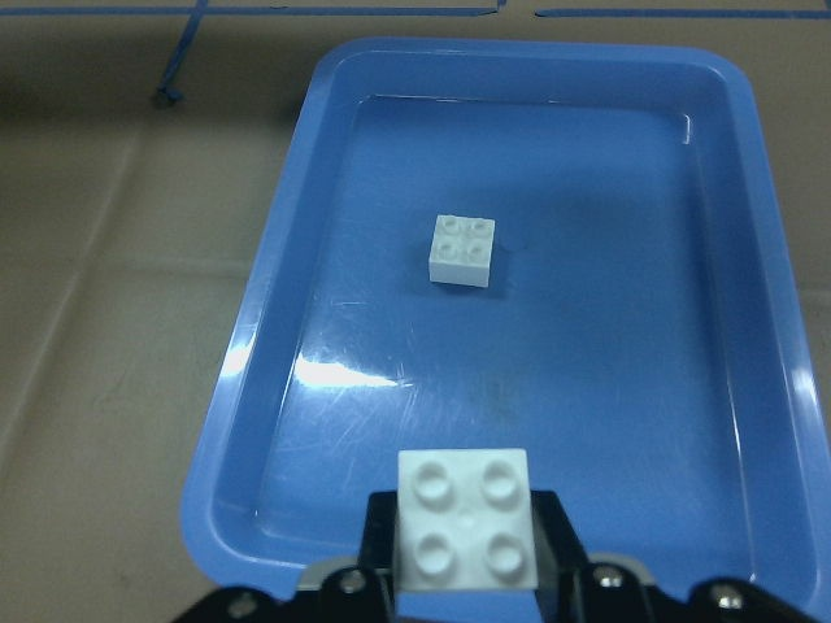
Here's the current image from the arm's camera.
how far away is the tray from the camera in this shot
[1] 433 millimetres [2] 305 millimetres
=> 2
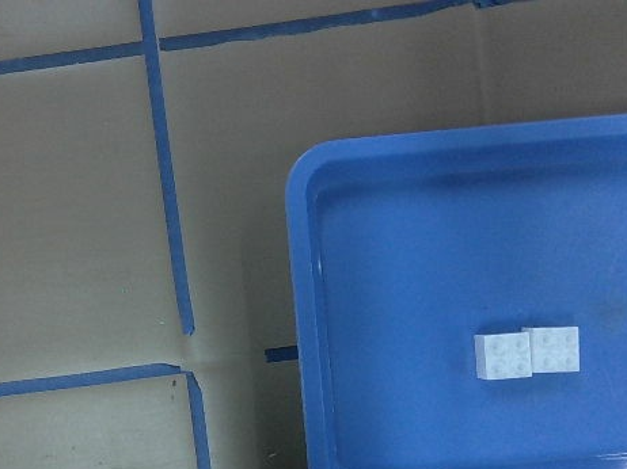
how far away is the block at pixel x=501, y=353 from the camera in this shot
[1] 806 millimetres [2] 1460 millimetres [3] 444 millimetres
=> 3
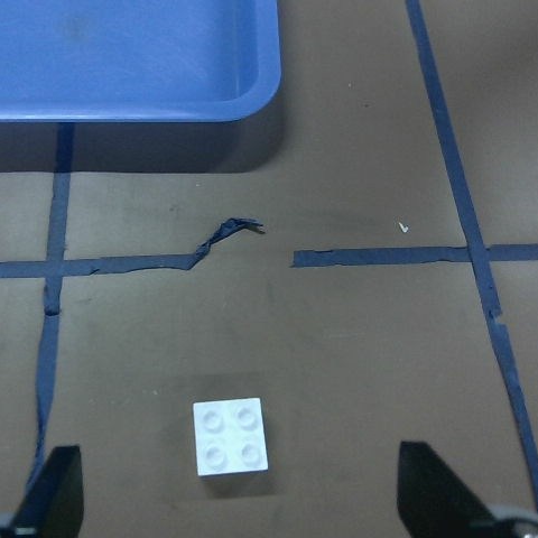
how far away is the block from the camera in this shot
[1] 160 millimetres [2] 227 millimetres [3] 321 millimetres [4] 113 millimetres
=> 2
